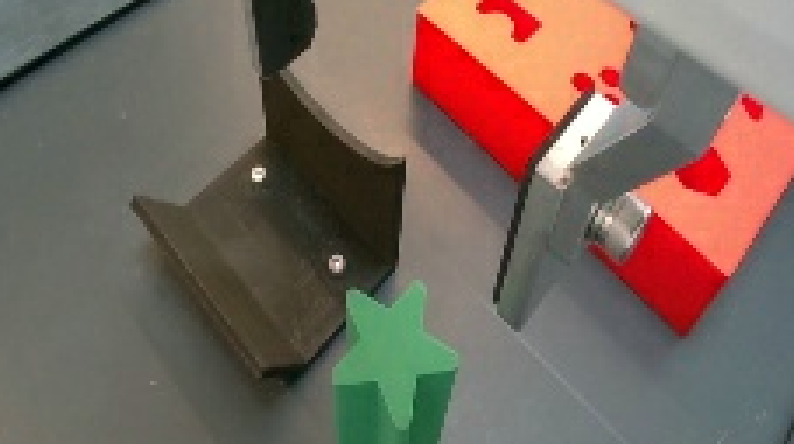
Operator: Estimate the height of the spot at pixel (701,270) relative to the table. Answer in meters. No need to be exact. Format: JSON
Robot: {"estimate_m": 0.04}
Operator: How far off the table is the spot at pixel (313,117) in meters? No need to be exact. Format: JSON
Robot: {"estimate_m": 0.05}
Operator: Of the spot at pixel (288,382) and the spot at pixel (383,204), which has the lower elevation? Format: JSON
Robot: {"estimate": "spot at pixel (288,382)"}
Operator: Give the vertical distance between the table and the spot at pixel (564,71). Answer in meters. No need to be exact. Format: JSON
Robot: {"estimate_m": 0.05}
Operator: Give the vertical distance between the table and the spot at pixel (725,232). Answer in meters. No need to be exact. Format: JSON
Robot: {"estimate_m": 0.05}
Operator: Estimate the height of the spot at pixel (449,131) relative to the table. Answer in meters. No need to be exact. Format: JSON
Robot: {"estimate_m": 0.00}
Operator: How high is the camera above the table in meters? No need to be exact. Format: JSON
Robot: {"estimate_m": 0.28}
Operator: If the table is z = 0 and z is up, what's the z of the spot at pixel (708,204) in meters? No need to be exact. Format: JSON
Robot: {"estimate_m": 0.05}
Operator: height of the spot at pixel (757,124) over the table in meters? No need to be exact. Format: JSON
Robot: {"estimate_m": 0.05}
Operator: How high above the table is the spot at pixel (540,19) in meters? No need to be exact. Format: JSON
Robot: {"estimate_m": 0.05}
